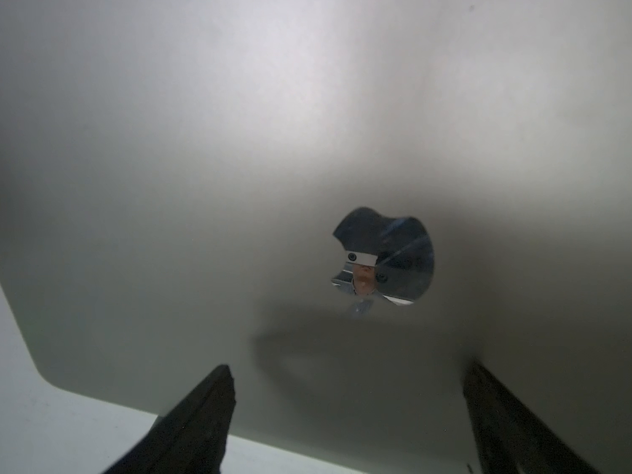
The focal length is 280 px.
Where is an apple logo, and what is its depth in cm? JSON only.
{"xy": [388, 269], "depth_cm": 8.8}
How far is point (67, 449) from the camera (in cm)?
14.8
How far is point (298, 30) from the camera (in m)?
0.067
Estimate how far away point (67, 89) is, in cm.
8.0
